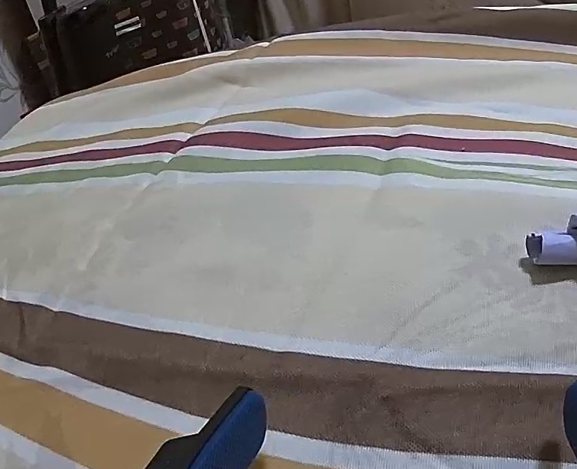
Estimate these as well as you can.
Q: Is the striped cloth located at 252,229 farther from the camera than the spot at pixel 133,119? Reply YES or NO.
A: NO
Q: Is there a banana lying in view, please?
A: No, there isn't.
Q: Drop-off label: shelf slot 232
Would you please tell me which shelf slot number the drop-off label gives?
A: The drop-off label gives shelf slot 232.
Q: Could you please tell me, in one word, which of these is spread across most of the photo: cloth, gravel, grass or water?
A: Cloth
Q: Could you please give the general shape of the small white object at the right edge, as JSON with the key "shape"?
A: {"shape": "cylindrical"}
